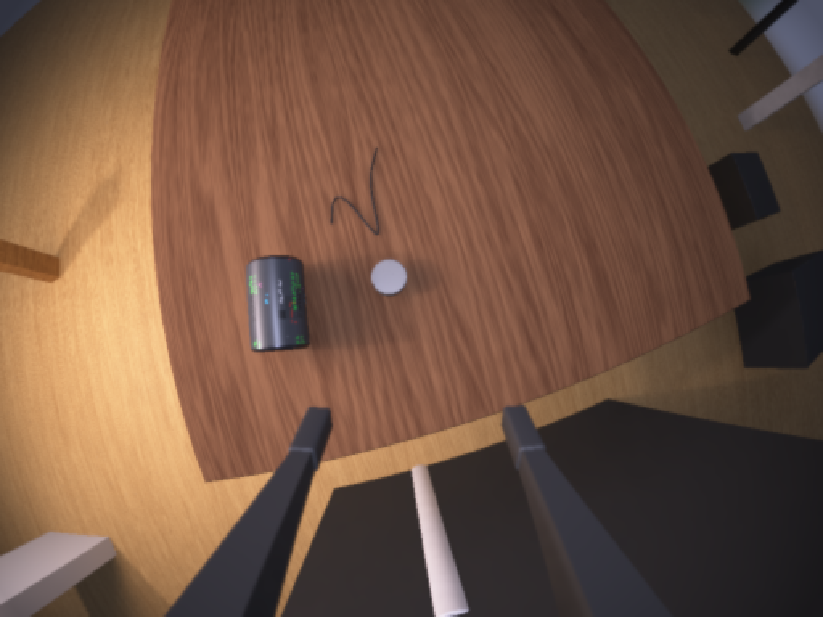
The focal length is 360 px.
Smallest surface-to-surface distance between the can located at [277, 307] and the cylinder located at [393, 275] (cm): 8 cm
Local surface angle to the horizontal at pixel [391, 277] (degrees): 0°
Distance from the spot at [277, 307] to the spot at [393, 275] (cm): 15 cm
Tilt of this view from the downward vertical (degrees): 6°
